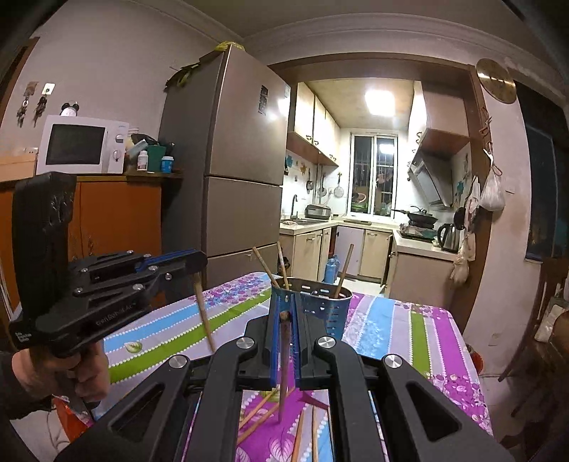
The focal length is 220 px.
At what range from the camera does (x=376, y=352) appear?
0.388m

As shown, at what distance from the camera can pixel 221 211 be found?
92.1cm

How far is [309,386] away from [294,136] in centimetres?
215.7

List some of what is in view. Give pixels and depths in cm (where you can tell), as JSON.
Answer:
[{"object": "chopstick", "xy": [283, 363]}, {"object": "tall fridge", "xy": [231, 160], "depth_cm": 90.9}, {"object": "chair", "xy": [560, 335]}, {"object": "blue perforated holder", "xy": [320, 306], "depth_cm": 35.4}]

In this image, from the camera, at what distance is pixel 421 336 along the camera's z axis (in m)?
0.436

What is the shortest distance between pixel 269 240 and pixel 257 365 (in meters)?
1.191

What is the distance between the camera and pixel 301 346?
80 mm

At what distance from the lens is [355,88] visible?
183.4cm

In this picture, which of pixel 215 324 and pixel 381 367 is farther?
pixel 215 324

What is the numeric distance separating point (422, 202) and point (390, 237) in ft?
2.748

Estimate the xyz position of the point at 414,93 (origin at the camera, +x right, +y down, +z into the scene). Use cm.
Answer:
(128.4, -145.6, 148.4)

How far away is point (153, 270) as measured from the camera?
0.442ft

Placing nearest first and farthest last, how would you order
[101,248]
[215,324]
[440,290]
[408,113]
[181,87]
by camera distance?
[215,324], [101,248], [181,87], [440,290], [408,113]

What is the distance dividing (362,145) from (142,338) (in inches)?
144.45

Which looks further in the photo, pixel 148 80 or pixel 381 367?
pixel 148 80

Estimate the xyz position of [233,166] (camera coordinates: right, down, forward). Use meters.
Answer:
(-0.224, -0.338, 0.927)

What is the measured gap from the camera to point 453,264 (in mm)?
1182

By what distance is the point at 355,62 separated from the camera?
3.530 ft
